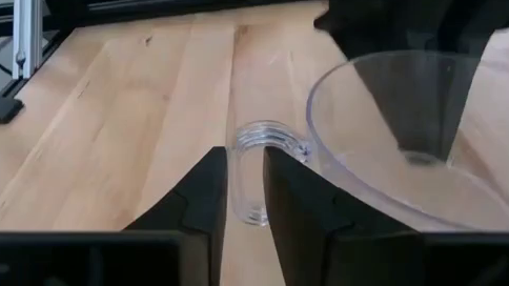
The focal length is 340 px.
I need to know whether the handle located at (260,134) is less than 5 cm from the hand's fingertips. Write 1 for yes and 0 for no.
0
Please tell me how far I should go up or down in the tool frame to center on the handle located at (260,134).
down 3.9 cm
